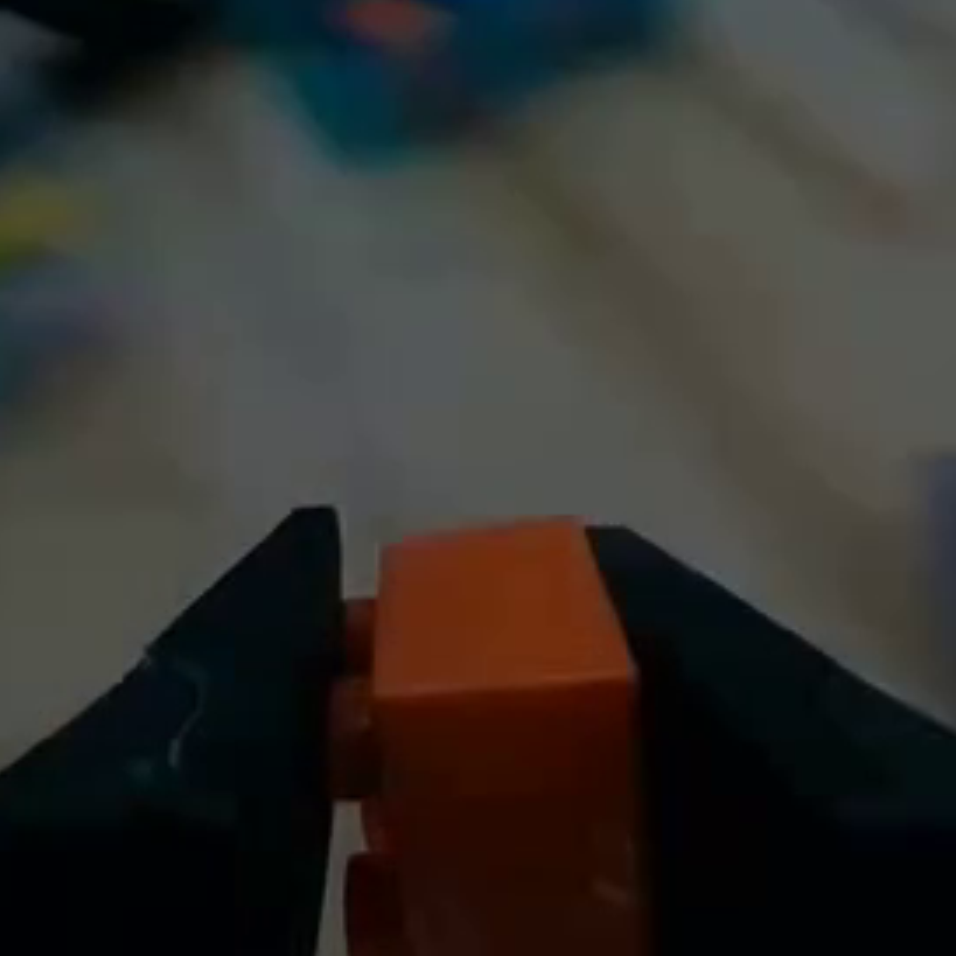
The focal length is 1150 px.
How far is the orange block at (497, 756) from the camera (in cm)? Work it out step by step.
Actual size ≈ 1.7 cm
Endpoints: (376, 756), (635, 756)
Size in the image = 635 - 376 = 259 px
Distance = focal length · actual size / size in the image = 1150 · 1.7 / 259 = 7.5 cm
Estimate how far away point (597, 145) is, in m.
0.464
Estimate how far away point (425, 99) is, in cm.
49.4
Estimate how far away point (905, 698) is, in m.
0.305
